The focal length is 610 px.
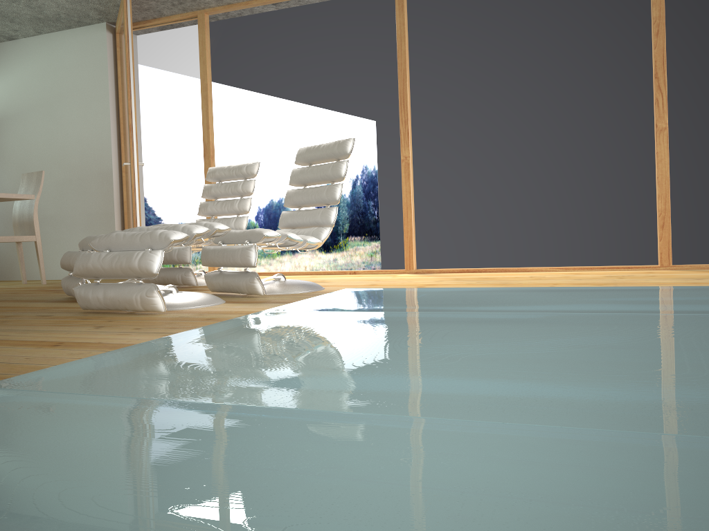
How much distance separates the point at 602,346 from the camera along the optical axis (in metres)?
1.69

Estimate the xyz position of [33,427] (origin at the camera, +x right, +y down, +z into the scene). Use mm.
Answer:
(-595, 335, 1137)

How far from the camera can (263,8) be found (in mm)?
5424

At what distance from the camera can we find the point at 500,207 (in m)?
4.77

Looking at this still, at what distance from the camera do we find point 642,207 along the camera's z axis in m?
4.43

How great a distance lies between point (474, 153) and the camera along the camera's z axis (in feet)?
15.8

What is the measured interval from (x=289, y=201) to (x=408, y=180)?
1212 millimetres

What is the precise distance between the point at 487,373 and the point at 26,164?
6.13m

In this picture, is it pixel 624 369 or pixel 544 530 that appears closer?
pixel 544 530

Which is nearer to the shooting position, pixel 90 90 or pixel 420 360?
pixel 420 360

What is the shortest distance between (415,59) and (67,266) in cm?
304

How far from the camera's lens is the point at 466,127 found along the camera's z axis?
484cm

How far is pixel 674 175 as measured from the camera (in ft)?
14.3

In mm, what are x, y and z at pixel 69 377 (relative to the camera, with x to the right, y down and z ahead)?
(-726, 332, 1563)

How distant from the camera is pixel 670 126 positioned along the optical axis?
171 inches

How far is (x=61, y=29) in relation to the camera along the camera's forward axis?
5.98 m

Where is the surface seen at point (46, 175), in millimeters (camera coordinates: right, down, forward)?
(-3090, -714, 6148)

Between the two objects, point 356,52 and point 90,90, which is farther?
point 90,90

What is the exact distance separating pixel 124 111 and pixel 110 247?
2.96 metres

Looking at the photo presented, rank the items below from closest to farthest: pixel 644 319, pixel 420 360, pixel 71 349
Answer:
pixel 420 360 → pixel 71 349 → pixel 644 319

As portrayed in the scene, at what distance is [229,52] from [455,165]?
7.67 feet

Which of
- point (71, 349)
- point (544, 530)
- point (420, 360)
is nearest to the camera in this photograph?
point (544, 530)

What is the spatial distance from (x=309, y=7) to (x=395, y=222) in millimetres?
1995
